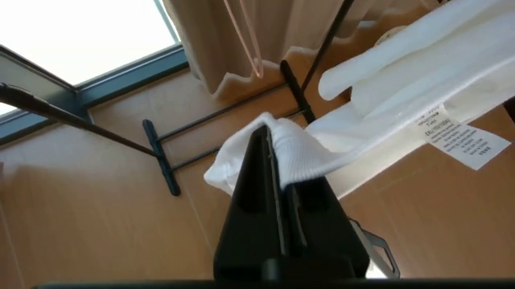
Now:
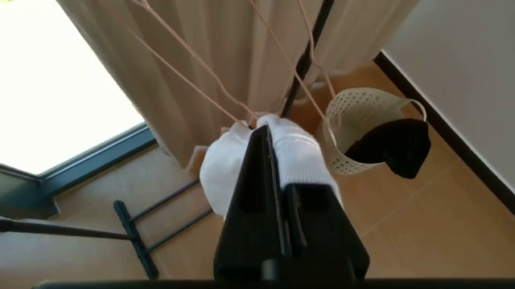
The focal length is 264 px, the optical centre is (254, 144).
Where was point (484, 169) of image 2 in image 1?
out of view
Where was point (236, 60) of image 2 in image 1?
out of view
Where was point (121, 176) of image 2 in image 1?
[151, 96]
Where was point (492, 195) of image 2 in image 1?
out of view
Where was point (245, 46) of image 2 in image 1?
out of view
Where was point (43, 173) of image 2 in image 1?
[79, 85]
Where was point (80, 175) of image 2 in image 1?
[112, 90]
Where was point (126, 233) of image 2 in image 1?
[153, 150]
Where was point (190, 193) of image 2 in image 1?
[216, 122]
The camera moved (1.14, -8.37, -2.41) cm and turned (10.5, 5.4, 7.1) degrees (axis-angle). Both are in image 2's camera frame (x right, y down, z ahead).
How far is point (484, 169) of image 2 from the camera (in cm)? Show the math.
In image 1: out of view, so can't triangulate
Depth by eye ≈ 144.2 cm
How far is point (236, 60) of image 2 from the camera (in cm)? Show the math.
In image 1: out of view, so can't triangulate
Depth by eye ≈ 89.1 cm
